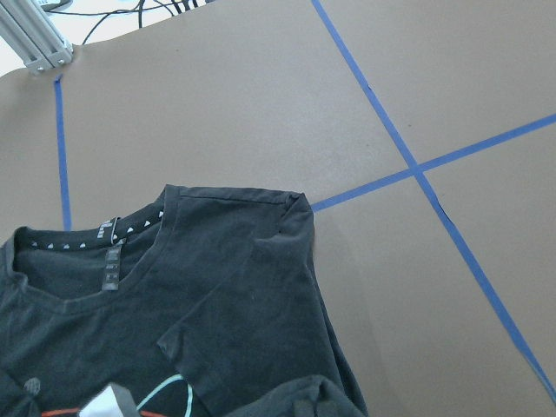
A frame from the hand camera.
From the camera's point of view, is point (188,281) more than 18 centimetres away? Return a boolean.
true
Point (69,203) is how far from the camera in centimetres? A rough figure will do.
approximately 49 centimetres
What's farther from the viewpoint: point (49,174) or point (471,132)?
point (49,174)
